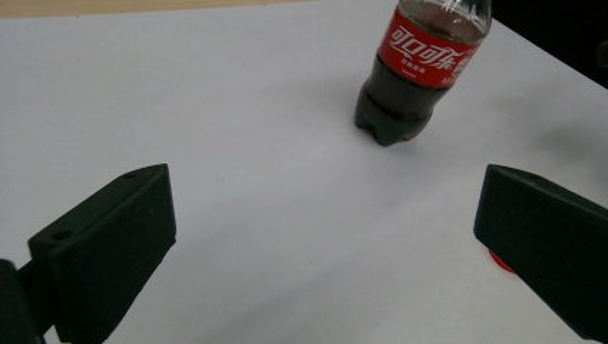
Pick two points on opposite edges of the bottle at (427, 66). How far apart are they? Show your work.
Actual span ≈ 5.7 cm
Endpoints: (385, 39), (453, 84)
Span in pixels = √((453 - 385)² + (84 - 39)²) = 82 px
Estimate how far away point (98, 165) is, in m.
0.189
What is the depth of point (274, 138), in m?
0.238
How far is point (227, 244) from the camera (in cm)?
17.6
